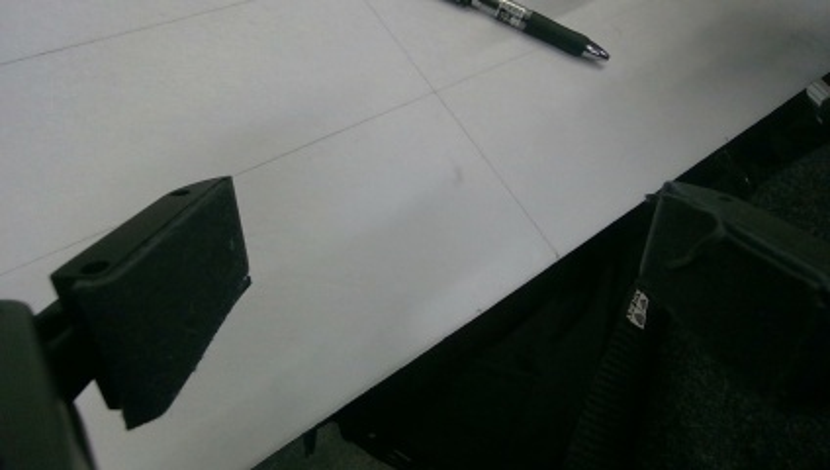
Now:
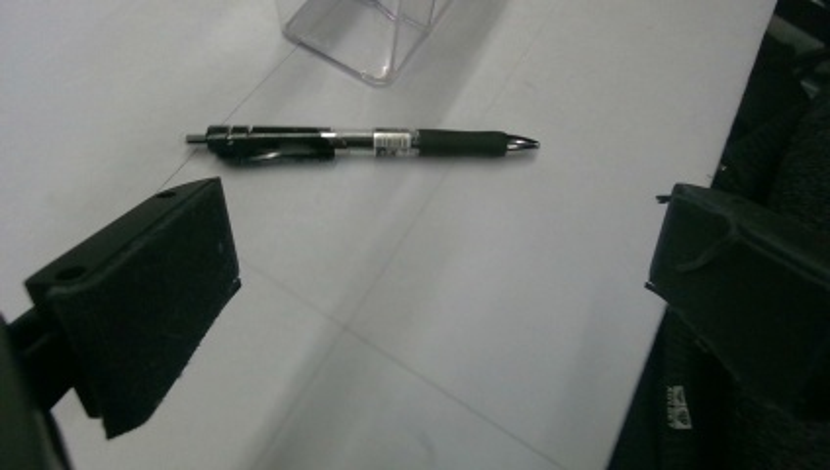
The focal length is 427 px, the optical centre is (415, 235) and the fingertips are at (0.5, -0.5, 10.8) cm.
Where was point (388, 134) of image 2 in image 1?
[512, 3]
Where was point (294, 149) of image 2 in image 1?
out of view
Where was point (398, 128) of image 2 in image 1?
[519, 4]
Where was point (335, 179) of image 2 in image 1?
[463, 18]
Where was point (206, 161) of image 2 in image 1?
out of view
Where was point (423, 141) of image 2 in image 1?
[531, 19]
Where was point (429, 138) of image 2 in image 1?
[536, 19]
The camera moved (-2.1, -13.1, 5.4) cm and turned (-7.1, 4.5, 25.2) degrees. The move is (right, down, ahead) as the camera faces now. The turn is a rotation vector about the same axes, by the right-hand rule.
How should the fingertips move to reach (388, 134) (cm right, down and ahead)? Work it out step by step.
Same point in image 1: (512, 3)
Lens distortion: small
Without the rotation = (512, 3) rotated by (7.1, -4.5, -25.2) degrees = (357, -82)
Disparity in y = -82 - 134 = -216 px
Pixels from centre = -82 - 235 = -317 px
Depth = (focal length × move down - pixels from centre × move ahead) / disparity = (427 × (-13.1) - (-317) × 5.4) / (-216) = (-5593.7 - (-1711.8)) / (-216) = -3881.9 / (-216) = 18.0 cm
Right of the camera = (x - centre x) × depth / focal length = (388 - 415) × 18.0 / 427 = -1.1 cm
Down from the camera = (y - centre y) × depth / focal length = (134 - 235) × 18.0 / 427 = -4.3 cm
From the fingertips = (right, down, depth) - fingertips = (-1.1, -4.3, 18.0) - (0.5, -0.5, 10.8) = (-1.6, -3.8, 7.2) cm
If I closed now, would that point be between the fingertips? no
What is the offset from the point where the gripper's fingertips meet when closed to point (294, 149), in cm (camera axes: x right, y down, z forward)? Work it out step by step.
Same point in image 1: out of view, so can't triangulate
Depth by eye ≈ 17.3 cm
Right of the camera = (x - centre x) × depth / focal length = (294 - 415) × 17.3 / 427 = -4.9 cm
Down from the camera = (y - centre y) × depth / focal length = (149 - 235) × 17.3 / 427 = -3.5 cm
From the fingertips = (right, down, depth) - fingertips = (-4.9, -3.5, 17.3) - (0.5, -0.5, 10.8) = (-5.4, -3.0, 6.5) cm
If I closed now, would that point be between the fingertips? no
